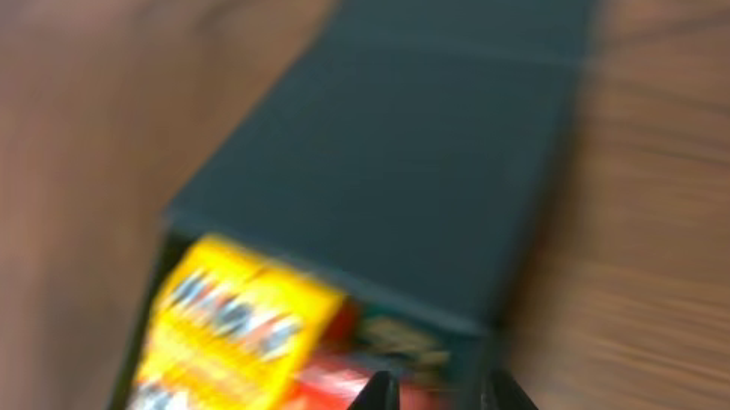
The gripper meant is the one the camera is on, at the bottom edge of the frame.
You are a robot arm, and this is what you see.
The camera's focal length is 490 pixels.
The left-right offset of the teal cardboard cookie box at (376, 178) with respect to the end effector is 34 millimetres left.
The sideways correction needed to align the end effector with the yellow pack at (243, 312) is 101 millimetres left.
